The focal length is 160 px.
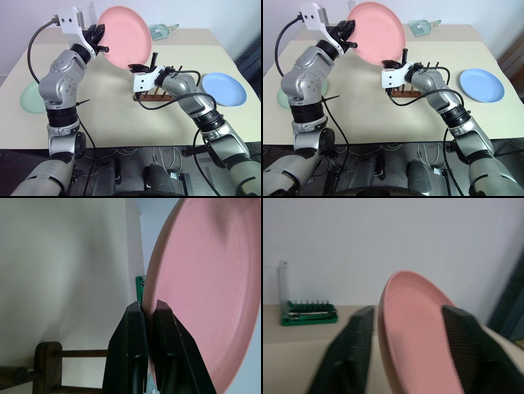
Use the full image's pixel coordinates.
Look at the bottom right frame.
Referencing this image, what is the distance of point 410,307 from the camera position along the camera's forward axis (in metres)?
0.208

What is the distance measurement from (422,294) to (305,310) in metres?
0.407

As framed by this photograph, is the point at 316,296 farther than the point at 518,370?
Yes

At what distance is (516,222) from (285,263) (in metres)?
1.092

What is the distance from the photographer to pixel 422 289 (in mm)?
240

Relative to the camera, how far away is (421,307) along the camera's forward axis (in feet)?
0.745

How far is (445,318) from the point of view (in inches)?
3.94

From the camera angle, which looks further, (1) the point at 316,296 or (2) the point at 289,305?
(1) the point at 316,296

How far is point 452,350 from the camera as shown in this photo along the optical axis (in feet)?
0.282

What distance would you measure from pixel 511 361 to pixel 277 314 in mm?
565

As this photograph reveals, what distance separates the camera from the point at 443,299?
0.846 ft

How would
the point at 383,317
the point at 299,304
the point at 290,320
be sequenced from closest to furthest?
1. the point at 383,317
2. the point at 290,320
3. the point at 299,304

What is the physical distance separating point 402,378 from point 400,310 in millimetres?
106

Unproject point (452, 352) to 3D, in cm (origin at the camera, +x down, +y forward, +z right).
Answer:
(2.9, 8.6, 3.2)

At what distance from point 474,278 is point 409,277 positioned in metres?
0.812

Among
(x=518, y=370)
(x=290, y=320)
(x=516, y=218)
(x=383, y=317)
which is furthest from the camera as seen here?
(x=516, y=218)

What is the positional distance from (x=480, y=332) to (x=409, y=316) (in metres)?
0.128

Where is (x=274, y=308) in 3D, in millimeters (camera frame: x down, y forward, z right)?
(34, 491, -365)

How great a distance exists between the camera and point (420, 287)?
0.780ft

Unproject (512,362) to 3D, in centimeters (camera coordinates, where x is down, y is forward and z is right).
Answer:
(2.6, 6.3, 4.7)

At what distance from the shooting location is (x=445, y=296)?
0.847 feet

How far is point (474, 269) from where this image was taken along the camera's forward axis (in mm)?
869

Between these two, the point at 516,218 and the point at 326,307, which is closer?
the point at 326,307
